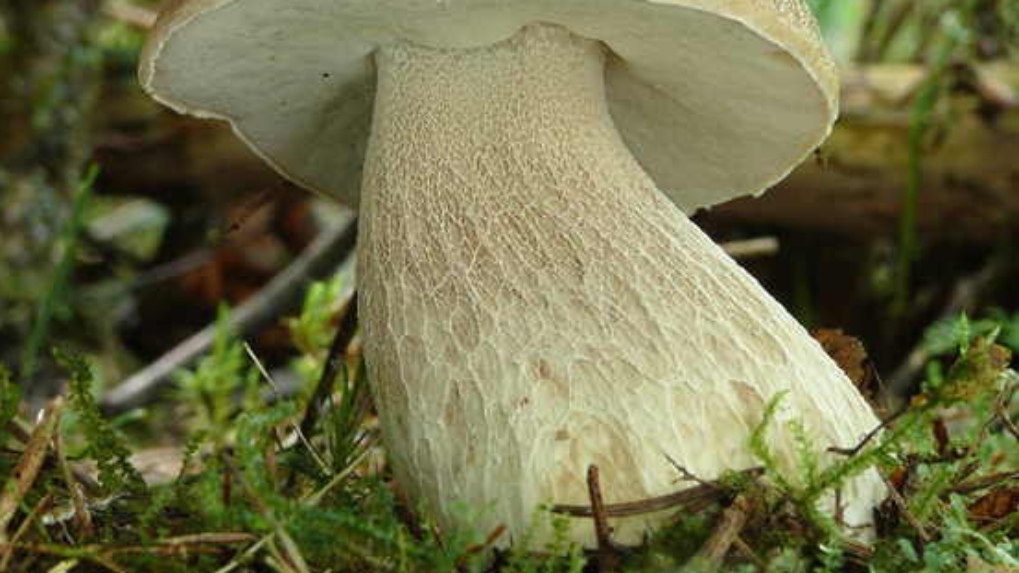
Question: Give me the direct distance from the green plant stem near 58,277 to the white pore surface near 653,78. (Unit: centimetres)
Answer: Just about 12.0 centimetres.

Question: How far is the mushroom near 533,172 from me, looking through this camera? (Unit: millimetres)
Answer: Around 208 millimetres.

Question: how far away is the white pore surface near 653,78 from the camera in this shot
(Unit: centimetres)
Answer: Roughly 23.0 centimetres.

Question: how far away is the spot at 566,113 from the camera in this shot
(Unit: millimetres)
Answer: Estimated at 214 millimetres.

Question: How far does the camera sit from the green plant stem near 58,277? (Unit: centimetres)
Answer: Around 22.2 centimetres.

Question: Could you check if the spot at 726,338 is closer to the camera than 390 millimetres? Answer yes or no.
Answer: yes

